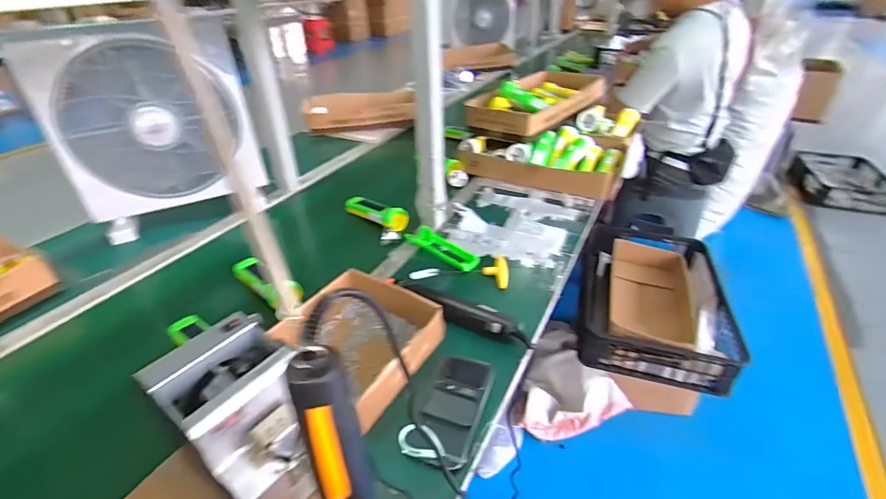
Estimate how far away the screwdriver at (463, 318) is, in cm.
69.4
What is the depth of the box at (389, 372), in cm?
63.3
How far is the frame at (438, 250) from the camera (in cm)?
87.2
